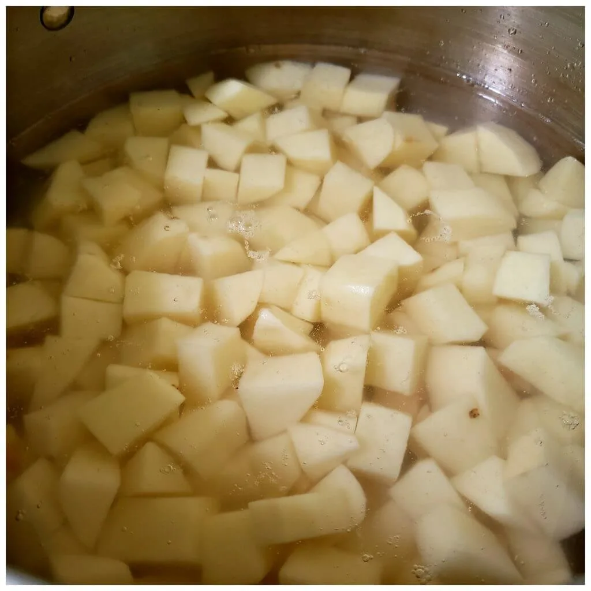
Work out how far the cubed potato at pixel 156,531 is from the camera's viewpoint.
That's 25.7 cm.
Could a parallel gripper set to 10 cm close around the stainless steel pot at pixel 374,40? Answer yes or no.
No
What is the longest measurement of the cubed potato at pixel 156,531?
My estimate is 3.7 cm.
